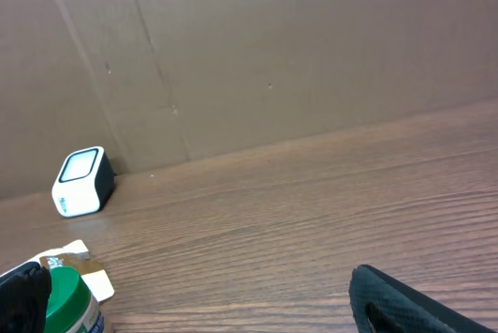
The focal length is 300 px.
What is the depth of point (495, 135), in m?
0.430
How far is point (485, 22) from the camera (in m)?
0.476
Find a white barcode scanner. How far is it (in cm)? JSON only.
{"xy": [84, 181], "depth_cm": 55.2}
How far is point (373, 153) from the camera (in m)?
0.477
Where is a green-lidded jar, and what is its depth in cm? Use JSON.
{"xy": [74, 317], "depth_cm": 25.4}
